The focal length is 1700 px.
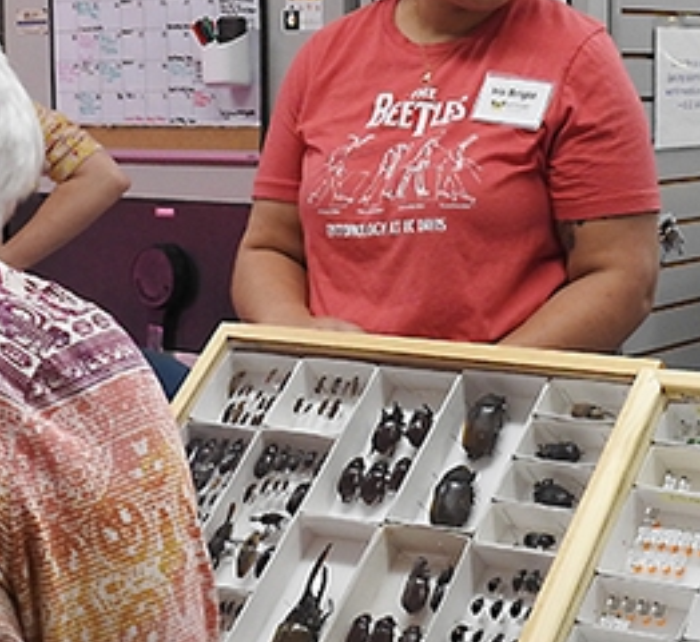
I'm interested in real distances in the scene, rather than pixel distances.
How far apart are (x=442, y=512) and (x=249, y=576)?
0.74 feet

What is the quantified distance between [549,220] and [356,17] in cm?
48

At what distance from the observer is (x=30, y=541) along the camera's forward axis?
1.20 m

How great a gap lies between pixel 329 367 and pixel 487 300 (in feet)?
1.35

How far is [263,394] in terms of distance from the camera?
2057mm

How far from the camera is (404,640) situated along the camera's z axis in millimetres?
1719

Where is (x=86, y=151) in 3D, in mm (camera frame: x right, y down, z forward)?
(-525, -340, 3434)

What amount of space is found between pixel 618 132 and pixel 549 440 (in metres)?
0.68

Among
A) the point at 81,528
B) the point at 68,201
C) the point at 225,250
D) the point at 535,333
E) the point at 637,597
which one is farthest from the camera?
the point at 225,250

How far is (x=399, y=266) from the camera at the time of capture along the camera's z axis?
2368 mm

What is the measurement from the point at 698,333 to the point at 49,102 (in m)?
1.80

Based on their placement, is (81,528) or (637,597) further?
(637,597)

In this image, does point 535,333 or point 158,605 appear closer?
point 158,605

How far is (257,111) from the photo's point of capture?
4109mm

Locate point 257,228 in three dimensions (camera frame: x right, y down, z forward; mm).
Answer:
(-140, -141, 2603)

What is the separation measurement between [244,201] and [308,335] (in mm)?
2154

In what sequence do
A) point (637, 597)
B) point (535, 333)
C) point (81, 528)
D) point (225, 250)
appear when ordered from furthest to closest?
point (225, 250) > point (535, 333) > point (637, 597) > point (81, 528)

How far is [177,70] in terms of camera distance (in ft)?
13.9

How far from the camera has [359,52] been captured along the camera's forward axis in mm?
2541

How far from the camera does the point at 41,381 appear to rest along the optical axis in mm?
1220

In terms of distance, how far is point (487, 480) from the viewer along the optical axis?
5.95 feet

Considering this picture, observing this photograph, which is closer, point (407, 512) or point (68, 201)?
point (407, 512)

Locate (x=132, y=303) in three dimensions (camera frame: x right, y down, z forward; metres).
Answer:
(-0.55, -0.05, 4.38)
